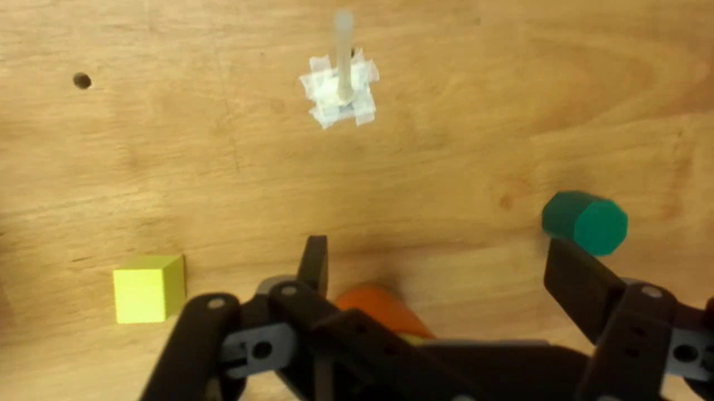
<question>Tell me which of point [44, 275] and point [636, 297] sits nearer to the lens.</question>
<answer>point [636, 297]</answer>
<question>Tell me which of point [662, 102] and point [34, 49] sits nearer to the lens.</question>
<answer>point [34, 49]</answer>
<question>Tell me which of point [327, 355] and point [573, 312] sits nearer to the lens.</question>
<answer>point [327, 355]</answer>
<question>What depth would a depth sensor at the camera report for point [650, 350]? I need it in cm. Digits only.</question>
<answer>8</answer>
